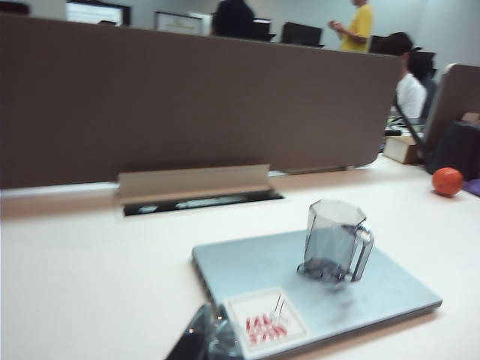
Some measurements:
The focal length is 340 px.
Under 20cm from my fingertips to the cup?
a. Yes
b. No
b
